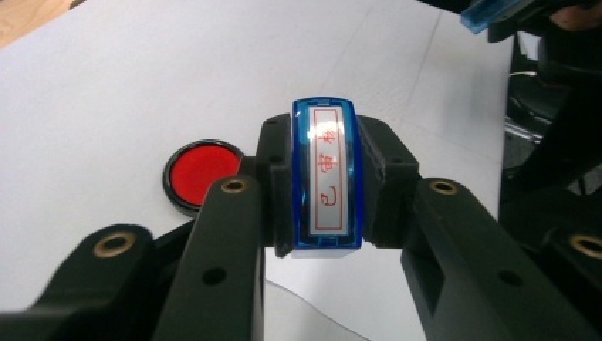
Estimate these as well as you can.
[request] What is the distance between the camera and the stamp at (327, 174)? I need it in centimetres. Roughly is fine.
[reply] 9 cm.
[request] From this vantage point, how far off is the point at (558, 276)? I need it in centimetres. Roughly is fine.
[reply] 6 cm.
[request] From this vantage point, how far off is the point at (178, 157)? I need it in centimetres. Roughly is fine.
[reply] 25 cm.
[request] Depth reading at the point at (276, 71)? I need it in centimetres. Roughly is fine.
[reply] 34 cm.
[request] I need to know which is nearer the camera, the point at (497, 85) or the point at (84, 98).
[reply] The point at (84, 98).
